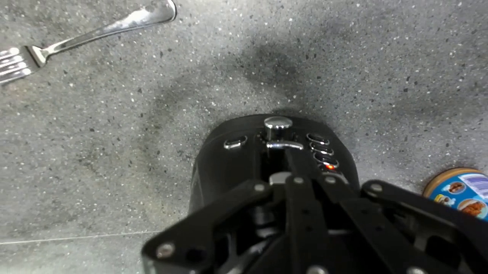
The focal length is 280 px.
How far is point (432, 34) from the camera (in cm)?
25.4
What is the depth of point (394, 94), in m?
0.28
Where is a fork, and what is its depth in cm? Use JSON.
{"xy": [23, 59], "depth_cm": 25.7}
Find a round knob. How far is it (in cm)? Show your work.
Position in the image: (278, 124)
Edges: (265, 128), (290, 127)
Apparent size = sqrt((290 - 265)**2 + (128 - 127)**2) = 25 px
Physical size ~ 2.0 cm
Distance from the camera = focal length * physical size / apparent size = 280 * 2.0 / 25 = 22.4 cm
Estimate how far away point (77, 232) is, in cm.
36.1
